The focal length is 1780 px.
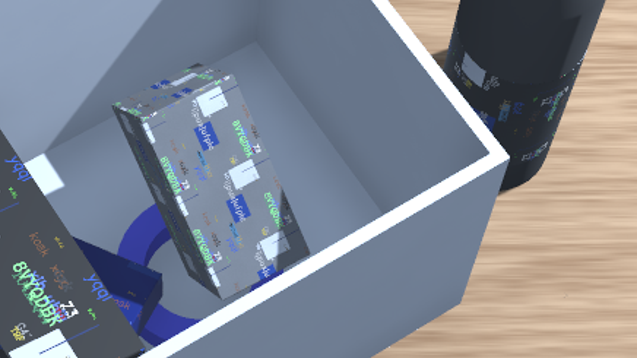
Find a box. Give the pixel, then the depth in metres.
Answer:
(10, 271), 1.086 metres

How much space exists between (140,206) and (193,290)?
0.242 ft

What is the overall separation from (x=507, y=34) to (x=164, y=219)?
0.875 feet

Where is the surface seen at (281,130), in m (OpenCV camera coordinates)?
(-0.027, -0.035, 1.285)

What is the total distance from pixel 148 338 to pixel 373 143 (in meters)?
0.20

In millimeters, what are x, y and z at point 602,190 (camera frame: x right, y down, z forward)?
(205, 8, 1283)

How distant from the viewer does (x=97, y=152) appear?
1.27 metres

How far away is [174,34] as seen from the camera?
123.6 cm

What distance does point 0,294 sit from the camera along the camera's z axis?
1.08 metres

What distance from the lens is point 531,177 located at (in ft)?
4.20

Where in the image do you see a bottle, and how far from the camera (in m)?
(531, 15), 1.069 m

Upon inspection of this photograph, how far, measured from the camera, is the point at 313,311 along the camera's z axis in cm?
105.8

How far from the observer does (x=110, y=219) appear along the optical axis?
1.25m

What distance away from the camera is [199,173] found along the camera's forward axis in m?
1.12

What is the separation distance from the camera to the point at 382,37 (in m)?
1.10
